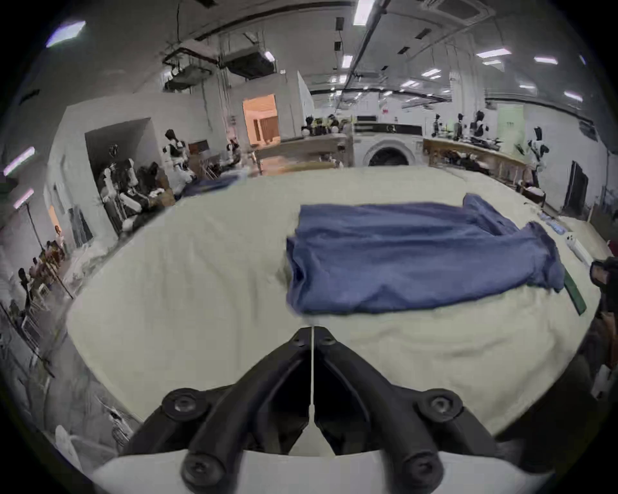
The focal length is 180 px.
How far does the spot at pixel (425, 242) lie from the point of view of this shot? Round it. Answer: Around 11 inches
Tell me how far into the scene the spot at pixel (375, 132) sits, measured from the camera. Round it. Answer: Around 45 inches
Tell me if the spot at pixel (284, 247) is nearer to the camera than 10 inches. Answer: No
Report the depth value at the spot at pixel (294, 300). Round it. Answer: Around 9 inches
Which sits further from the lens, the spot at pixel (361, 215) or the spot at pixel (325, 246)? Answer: The spot at pixel (361, 215)
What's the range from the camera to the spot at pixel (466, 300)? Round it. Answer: Around 7 inches
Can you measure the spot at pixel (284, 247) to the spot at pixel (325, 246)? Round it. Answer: Around 3 inches
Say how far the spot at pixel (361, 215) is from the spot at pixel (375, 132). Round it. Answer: Around 46 inches
